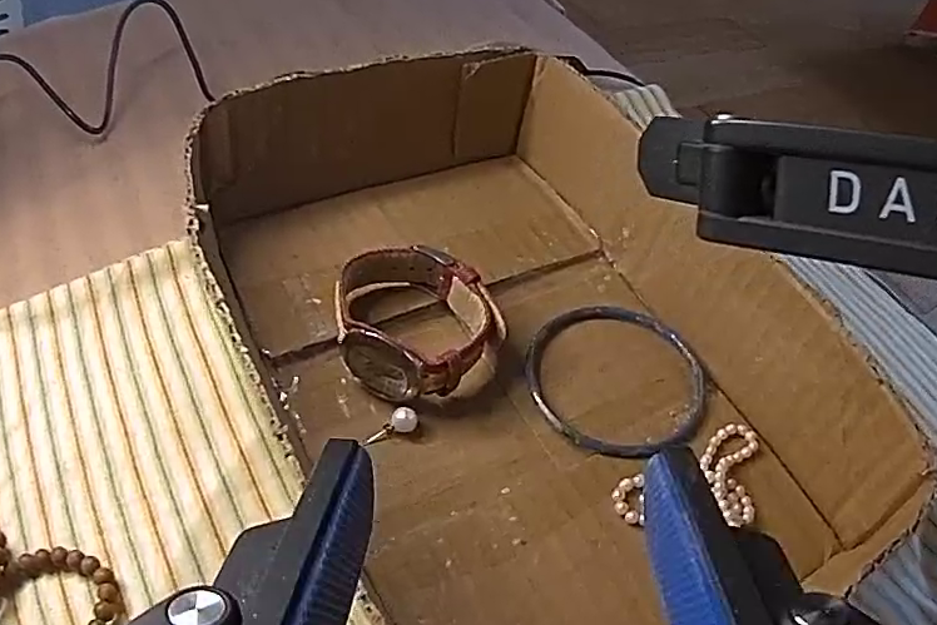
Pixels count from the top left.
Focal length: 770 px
- the brown-strapped watch near [385, 367] range from camera: 0.260 m
- the striped cloth near [50, 402] range from camera: 0.247 m
- the cardboard box near [510, 583] range from camera: 0.227 m
- width of the brown-strapped watch near [385, 367]: 0.059 m
- measured distance the striped cloth near [50, 402] to the brown-strapped watch near [385, 367]: 0.128 m
